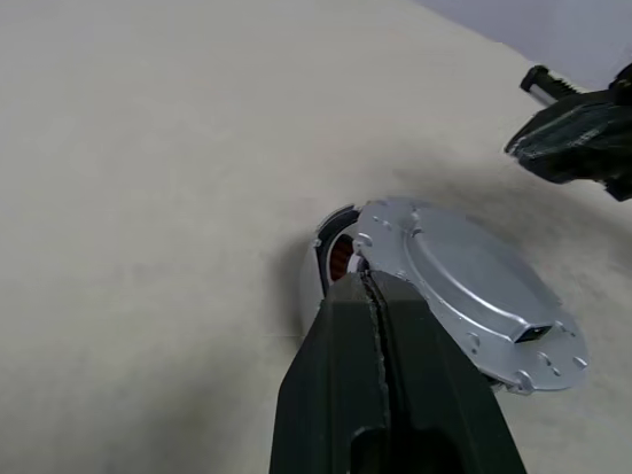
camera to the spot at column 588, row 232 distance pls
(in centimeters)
29.1 cm
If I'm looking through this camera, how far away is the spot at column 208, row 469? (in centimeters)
12.9 cm
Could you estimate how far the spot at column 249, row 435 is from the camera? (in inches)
5.5 in
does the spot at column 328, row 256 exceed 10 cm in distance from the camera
yes
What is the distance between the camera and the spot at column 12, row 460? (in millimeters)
117 mm
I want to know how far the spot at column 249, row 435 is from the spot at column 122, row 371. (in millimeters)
45 mm
